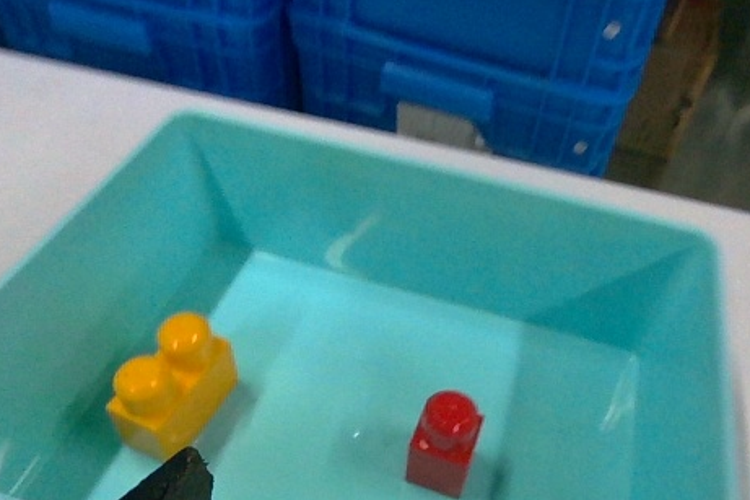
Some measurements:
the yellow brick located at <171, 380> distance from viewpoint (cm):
31
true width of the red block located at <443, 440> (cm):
3
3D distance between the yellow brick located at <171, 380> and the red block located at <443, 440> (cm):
13
